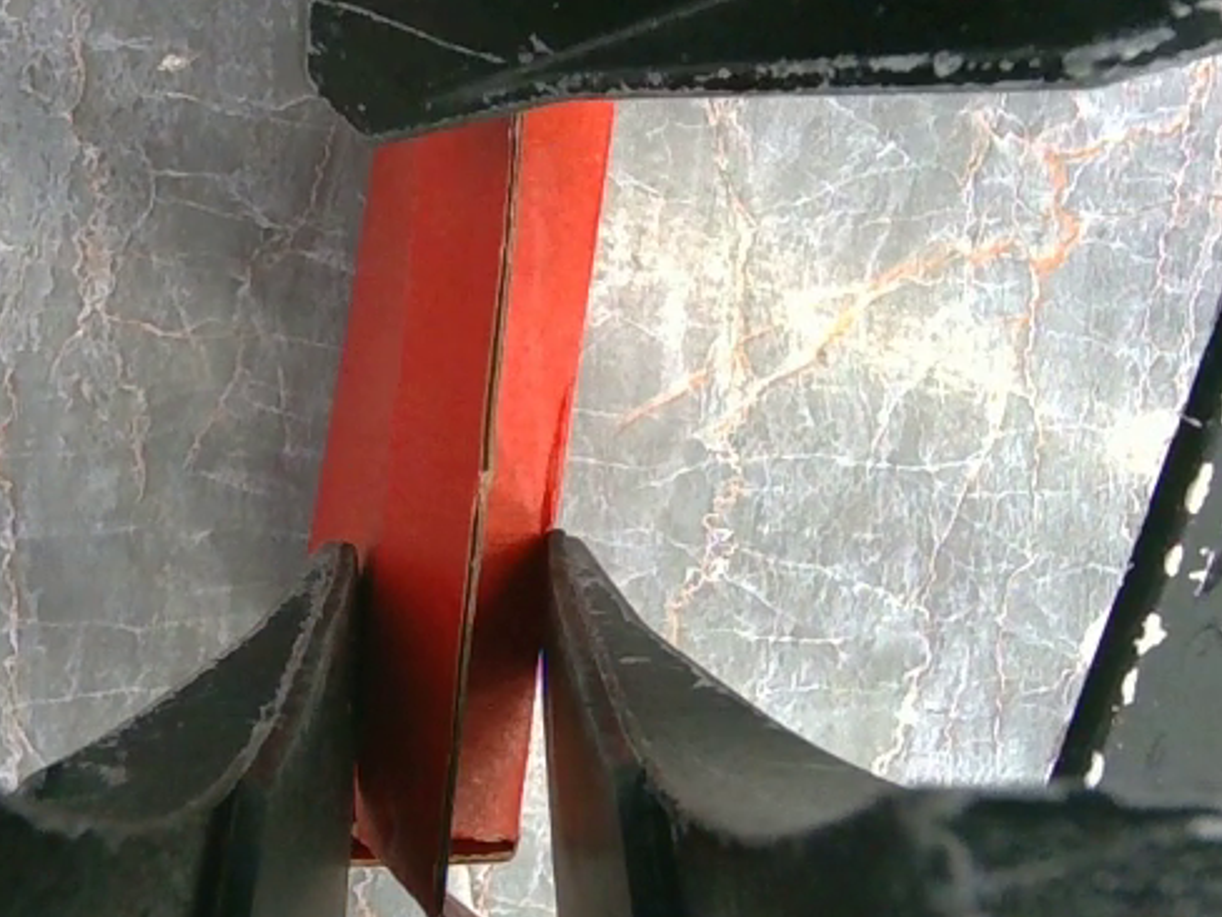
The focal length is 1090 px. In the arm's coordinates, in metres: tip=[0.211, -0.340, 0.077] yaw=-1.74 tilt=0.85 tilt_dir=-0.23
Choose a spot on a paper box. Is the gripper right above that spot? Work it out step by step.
Paper box: pixel (456, 399)
Spot straight below the gripper: (451, 561)
Gap right in the picture ≈ 0.000 m
Gap up in the picture ≈ 0.022 m
Picture right, in the arm's axes = (cos(yaw), sin(yaw)) = (cos(-1.74), sin(-1.74)) = (-0.168, -0.986)
Picture up, in the arm's axes = (-sin(yaw), cos(yaw)) = (0.986, -0.168)
Move = gap right · picture right + gap up · picture up = 0.000 · (-0.168, -0.986) + 0.022 · (0.986, -0.168) = (0.022, -0.004) m
Target = tip + move = (0.211, -0.340) + (0.022, -0.004) = (0.233, -0.344) m
Length of the move = √(0.022² + (-0.004)²) = 0.022 m
Lined up (within 0.02 m)? 0.022 ≥ 0.02, so no
